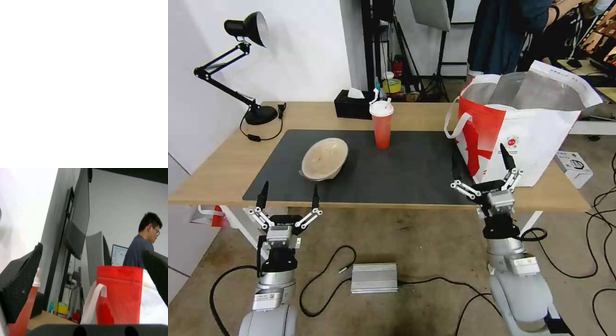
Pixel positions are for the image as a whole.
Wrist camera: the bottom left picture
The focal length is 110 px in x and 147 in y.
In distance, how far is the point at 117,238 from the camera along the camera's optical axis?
2724mm

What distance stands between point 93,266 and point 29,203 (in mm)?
1226

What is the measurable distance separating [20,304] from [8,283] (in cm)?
1.9

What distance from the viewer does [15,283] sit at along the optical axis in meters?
0.078

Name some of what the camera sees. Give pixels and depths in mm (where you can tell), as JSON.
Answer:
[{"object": "tall red cup", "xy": [23, 313]}, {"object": "white-and-red takeout bag", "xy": [129, 301], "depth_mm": 274}]

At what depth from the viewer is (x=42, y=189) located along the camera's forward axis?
88.8cm

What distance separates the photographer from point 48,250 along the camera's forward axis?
1008 millimetres

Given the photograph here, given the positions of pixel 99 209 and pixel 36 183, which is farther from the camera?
pixel 99 209

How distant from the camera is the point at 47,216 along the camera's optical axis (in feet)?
2.874

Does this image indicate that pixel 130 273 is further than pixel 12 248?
No

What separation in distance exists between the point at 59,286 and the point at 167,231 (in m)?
2.632

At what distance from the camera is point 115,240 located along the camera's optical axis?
8.937 ft

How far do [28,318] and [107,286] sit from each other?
329mm

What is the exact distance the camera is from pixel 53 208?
3.130 ft

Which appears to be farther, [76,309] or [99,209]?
[99,209]

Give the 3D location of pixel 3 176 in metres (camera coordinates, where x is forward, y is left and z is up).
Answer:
(0.957, 0.685, 0.484)

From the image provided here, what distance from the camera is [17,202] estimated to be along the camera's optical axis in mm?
913

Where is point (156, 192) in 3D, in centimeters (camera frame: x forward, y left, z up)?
(276.2, -179.1, 109.0)
